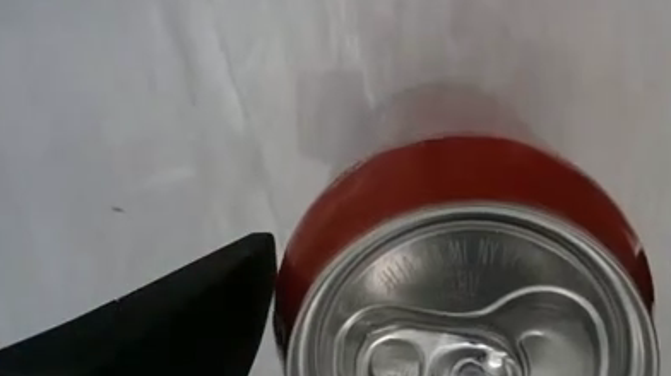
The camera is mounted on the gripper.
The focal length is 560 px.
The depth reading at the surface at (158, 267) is 8.6 inches.
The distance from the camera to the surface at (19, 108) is 8.2 inches.
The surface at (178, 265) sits 8.6 inches from the camera.
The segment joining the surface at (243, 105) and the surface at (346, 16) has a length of 1.9 inches.
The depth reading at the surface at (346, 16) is 7.3 inches.
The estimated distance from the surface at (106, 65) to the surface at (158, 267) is 2.9 inches.
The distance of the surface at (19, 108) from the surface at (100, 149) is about 1.2 inches.
